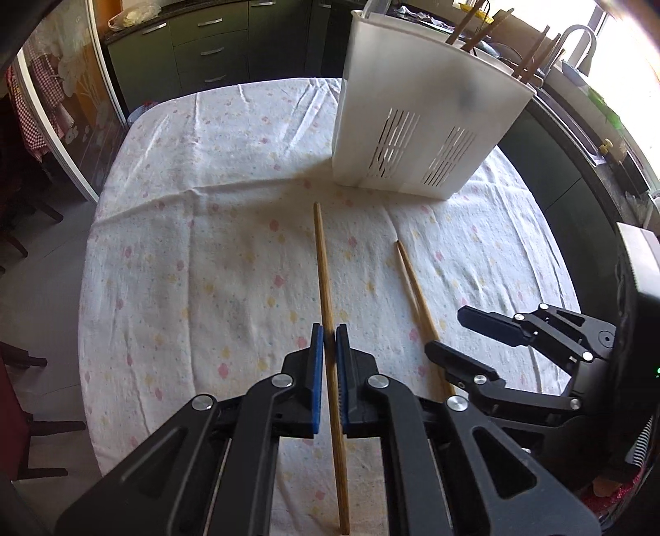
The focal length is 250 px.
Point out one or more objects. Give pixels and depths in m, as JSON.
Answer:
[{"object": "long wooden chopstick", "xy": [326, 289], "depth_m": 0.145}]

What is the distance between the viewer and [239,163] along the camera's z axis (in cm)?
23.3

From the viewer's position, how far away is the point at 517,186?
11.60 inches

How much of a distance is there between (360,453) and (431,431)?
0.116 m

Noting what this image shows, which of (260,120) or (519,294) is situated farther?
(260,120)

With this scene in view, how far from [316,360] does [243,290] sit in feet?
0.363

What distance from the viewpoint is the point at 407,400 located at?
67 mm

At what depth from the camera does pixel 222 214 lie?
0.679 feet

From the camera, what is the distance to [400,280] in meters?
0.204

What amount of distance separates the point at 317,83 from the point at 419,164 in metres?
0.254

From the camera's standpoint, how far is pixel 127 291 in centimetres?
16.8

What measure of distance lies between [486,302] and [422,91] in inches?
7.50

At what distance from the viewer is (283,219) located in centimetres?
21.2

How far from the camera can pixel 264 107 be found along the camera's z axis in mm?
281

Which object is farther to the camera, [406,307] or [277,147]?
[277,147]

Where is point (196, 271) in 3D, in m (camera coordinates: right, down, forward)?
(-0.105, 0.001, 0.184)

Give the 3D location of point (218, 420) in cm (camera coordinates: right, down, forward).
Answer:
(-3.4, 4.6, 6.3)

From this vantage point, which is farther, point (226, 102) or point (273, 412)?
point (226, 102)
